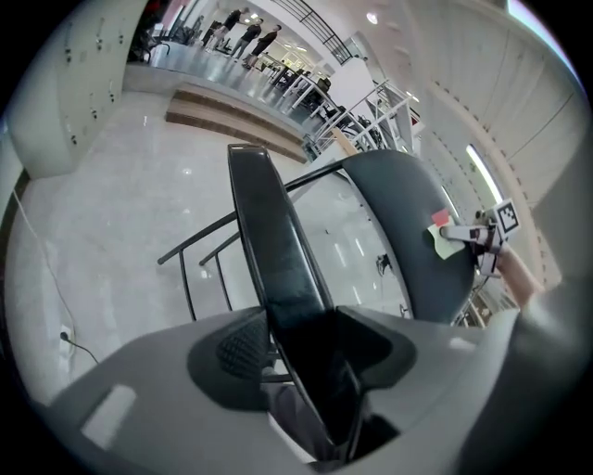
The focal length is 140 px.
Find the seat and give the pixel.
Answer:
(270, 232)

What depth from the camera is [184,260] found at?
565 millimetres

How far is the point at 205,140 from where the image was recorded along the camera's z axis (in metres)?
0.918

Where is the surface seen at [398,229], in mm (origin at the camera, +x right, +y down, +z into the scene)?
(203, -17, 254)

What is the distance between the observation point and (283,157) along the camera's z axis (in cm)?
166.3

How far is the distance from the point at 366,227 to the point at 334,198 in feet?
3.445

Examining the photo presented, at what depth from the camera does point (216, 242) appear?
2.323ft

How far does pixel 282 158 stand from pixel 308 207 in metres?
0.746

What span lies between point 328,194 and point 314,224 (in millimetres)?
860

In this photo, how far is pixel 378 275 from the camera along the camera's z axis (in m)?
2.092

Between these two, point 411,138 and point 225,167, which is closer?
point 225,167

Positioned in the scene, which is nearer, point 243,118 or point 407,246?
point 407,246

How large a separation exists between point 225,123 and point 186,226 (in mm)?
1121

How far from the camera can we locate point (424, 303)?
0.746 ft

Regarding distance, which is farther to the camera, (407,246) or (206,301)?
(206,301)

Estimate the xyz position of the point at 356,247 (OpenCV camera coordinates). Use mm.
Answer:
(799, 136, 1917)

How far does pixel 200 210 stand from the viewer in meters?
0.715

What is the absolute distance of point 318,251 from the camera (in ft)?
4.213
